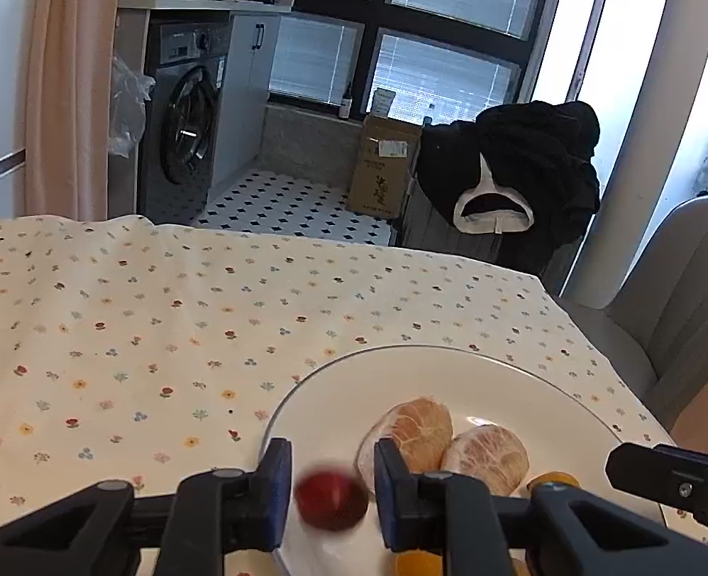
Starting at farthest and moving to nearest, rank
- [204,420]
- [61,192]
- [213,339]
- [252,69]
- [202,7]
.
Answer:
[252,69] → [202,7] → [61,192] → [213,339] → [204,420]

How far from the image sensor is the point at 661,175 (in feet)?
3.468

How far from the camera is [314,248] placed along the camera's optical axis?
46.8 centimetres

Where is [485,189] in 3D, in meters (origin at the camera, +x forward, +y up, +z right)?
(1.117, 0.215, 0.286)

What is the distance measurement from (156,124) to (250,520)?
64.10 inches

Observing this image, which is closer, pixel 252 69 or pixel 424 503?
pixel 424 503

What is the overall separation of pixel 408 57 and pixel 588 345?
95.70 inches

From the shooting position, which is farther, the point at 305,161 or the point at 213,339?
the point at 305,161

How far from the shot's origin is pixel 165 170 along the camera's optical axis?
5.457 ft

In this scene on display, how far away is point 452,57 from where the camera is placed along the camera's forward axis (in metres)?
2.483

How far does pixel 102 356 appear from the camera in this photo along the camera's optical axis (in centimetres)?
28.9

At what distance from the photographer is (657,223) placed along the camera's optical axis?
3.686 feet

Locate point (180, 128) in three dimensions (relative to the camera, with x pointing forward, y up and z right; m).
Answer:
(1.674, 0.547, -0.583)

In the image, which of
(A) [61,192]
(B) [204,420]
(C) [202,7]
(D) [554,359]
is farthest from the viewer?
(C) [202,7]

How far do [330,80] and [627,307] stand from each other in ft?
6.647

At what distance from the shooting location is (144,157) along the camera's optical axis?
1.501m

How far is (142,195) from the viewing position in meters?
1.573

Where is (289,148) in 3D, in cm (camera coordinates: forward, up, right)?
(270.7, 73.5, -33.7)

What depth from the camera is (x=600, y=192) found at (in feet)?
3.924

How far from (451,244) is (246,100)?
59.00 inches

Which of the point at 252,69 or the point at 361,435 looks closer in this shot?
the point at 361,435

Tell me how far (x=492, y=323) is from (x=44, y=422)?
0.336 m

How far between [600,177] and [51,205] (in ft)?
4.322
